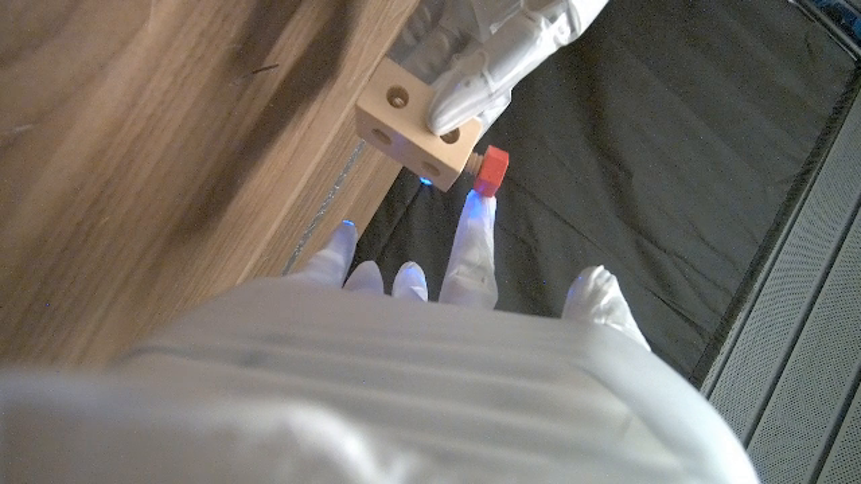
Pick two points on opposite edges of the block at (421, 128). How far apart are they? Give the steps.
Physical span ≈ 5.4 cm
Endpoints: (363, 90), (467, 159)
Span in pixels = √((467 − 363)² + (159 − 90)²) = 125 px
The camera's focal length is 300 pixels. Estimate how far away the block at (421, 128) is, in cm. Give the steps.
Depth = focal length × physical span / span in pixels = 300 × 5.4 / 125 = 13.0 cm
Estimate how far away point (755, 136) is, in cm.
70.2
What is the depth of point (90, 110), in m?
0.119
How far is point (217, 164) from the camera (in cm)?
19.0
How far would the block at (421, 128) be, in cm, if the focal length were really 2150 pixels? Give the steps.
Depth = focal length × physical span / span in pixels = 2150 × 5.4 / 125 = 92.9 cm
